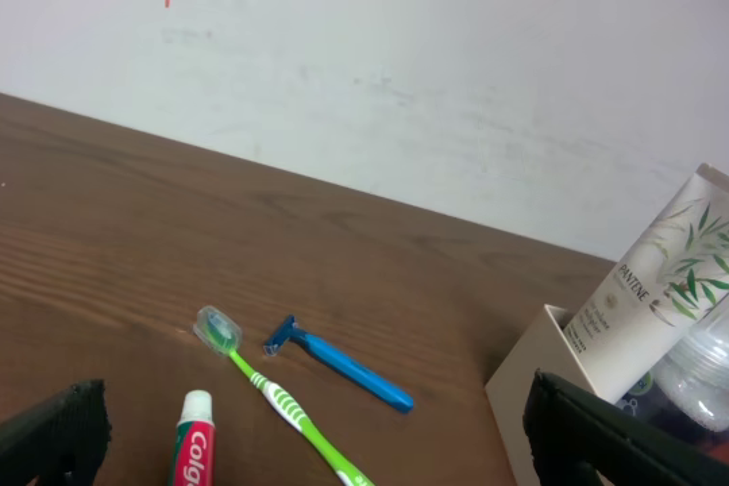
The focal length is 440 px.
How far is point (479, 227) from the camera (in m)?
0.640
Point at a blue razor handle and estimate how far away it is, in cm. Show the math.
Location: (321, 350)
Edge pixels: (293, 332), (411, 407)
Size in pixels = sqrt((411 - 293)^2 + (407 - 332)^2) = 140 px
Real size ≈ 10.2 cm
Depth = focal length * real size / size in pixels = 440 * 10.2 / 140 = 32.1 cm
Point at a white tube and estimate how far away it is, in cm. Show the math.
Location: (672, 277)
Edge pixels: (627, 254), (701, 317)
Size in pixels = sqrt((701 - 627)^2 + (317 - 254)^2) = 97 px
Real size ≈ 5.4 cm
Depth = focal length * real size / size in pixels = 440 * 5.4 / 97 = 24.5 cm
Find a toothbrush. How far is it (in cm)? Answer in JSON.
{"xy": [216, 330], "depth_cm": 31.5}
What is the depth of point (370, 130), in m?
0.581
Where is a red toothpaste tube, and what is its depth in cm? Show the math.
Location: (195, 429)
Edge pixels: (177, 437), (214, 439)
Size in pixels = sqrt((214 - 177)^2 + (439 - 437)^2) = 37 px
Real size ≈ 1.9 cm
Depth = focal length * real size / size in pixels = 440 * 1.9 / 37 = 22.6 cm
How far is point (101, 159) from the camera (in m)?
0.504
